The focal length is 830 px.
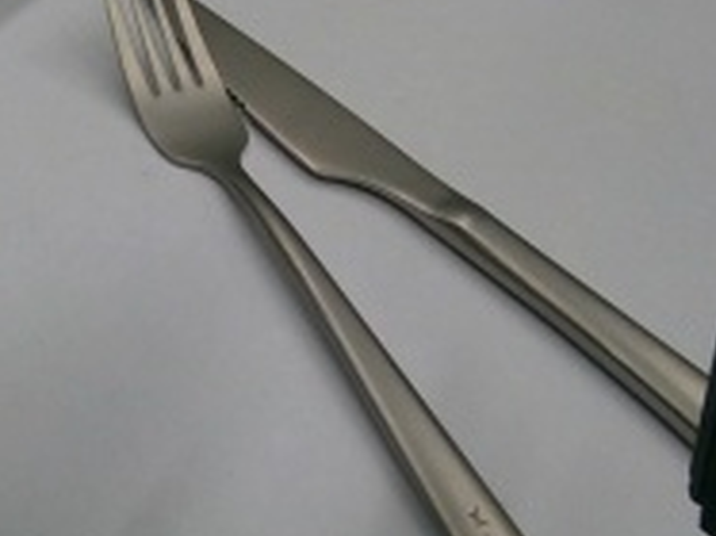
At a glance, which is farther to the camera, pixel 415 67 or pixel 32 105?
pixel 415 67

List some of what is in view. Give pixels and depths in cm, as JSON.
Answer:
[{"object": "fork", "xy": [365, 380], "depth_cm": 16.0}]

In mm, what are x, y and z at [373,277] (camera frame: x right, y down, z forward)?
(2, 2, 181)

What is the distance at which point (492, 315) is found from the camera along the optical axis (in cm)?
18.1

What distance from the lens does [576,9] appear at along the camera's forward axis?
26.9 cm

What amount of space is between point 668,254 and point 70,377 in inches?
5.42

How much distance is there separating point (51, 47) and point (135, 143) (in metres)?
0.043

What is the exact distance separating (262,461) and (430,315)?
50mm

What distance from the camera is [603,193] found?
0.706ft

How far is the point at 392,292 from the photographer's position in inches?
7.05

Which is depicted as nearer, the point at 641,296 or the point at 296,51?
the point at 641,296

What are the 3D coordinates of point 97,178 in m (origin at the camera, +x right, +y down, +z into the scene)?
(-0.059, -0.021, 0.183)

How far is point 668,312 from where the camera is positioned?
0.193m

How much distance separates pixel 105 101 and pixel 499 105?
0.103 meters

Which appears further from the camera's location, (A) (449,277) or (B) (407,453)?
(A) (449,277)

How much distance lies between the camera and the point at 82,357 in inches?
6.01

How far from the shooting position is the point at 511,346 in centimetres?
17.7

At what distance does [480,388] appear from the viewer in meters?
0.168
